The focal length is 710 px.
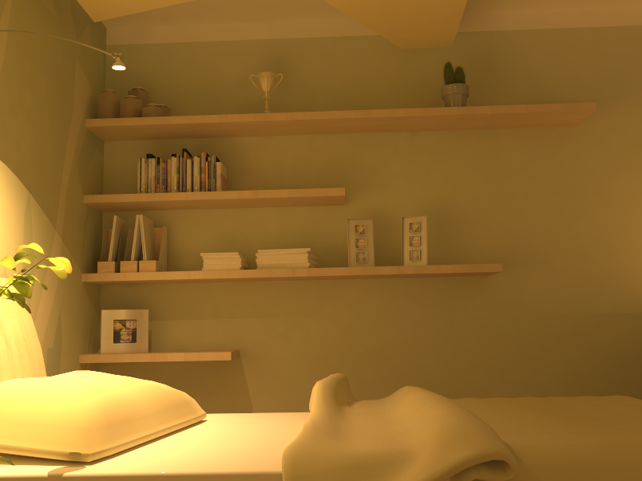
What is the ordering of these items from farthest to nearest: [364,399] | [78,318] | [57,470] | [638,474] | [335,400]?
[364,399] → [78,318] → [335,400] → [57,470] → [638,474]

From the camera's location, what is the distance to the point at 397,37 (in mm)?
3631

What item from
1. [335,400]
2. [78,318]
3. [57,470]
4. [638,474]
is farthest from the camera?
[78,318]

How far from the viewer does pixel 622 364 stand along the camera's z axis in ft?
12.2

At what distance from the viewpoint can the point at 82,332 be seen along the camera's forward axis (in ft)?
11.6

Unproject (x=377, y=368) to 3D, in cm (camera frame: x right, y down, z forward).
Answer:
(29, 67, 374)

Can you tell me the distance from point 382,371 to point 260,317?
0.70m

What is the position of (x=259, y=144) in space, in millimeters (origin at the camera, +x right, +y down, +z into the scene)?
(-342, -529, 3890)

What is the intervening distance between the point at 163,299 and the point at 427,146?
1.66 metres

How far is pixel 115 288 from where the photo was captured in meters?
3.81

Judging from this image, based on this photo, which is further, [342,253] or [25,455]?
[342,253]

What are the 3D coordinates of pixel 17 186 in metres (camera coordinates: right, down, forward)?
(-1.22, -0.22, 2.82)

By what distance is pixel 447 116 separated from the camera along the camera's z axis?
11.9 feet

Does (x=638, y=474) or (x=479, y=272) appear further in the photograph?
(x=479, y=272)

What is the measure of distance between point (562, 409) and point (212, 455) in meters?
1.10

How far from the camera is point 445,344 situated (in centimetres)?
374

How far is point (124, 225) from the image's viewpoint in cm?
386

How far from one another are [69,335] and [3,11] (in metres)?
1.49

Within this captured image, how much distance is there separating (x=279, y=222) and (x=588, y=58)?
6.33 feet

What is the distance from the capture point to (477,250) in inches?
150

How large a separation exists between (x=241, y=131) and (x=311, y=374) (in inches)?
53.0

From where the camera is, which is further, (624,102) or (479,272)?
(624,102)

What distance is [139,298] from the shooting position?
3807mm
